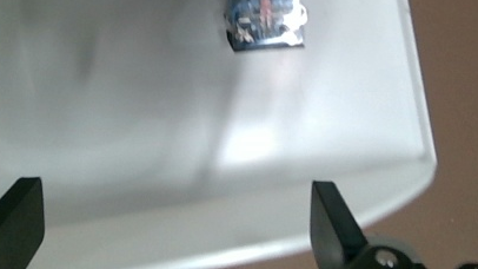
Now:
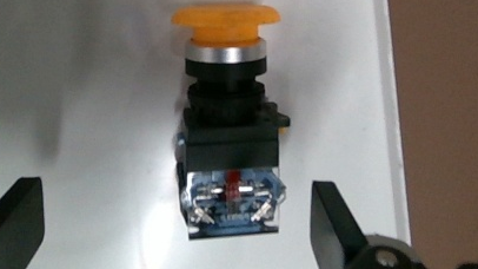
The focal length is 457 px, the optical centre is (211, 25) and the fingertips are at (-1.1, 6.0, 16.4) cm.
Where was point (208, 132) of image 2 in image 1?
out of view
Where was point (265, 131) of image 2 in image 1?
out of view
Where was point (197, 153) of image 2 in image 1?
out of view
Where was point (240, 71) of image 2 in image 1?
out of view
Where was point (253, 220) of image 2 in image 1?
[284, 37]
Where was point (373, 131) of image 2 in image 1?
out of view
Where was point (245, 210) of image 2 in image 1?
[277, 29]
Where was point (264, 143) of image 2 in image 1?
out of view
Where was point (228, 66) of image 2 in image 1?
out of view
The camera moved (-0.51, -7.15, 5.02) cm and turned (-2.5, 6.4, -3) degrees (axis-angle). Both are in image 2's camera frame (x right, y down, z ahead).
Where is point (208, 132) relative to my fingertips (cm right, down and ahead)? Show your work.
Match in image 1: out of view, so can't triangulate
Depth ≈ 15.6 cm
Right of the camera = (x - centre x) * depth / focal length = (208 - 211) * 15.6 / 457 = -0.1 cm
Down from the camera = (y - centre y) * depth / focal length = (132 - 25) * 15.6 / 457 = 3.7 cm
From the fingertips = (right, down, depth) - fingertips = (-0.1, 3.7, 15.6) - (-1.1, 6.0, 16.4) = (1.0, -2.3, -0.8) cm
Between the fingers? no
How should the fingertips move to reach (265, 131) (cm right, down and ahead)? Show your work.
Match in image 1: out of view, so can't triangulate
Depth ≈ 15.8 cm
Right of the camera = (x - centre x) * depth / focal length = (265 - 211) * 15.8 / 457 = 1.9 cm
Down from the camera = (y - centre y) * depth / focal length = (131 - 25) * 15.8 / 457 = 3.7 cm
From the fingertips = (right, down, depth) - fingertips = (1.9, 3.7, 15.8) - (-1.1, 6.0, 16.4) = (3.0, -2.3, -0.6) cm
Between the fingers? no
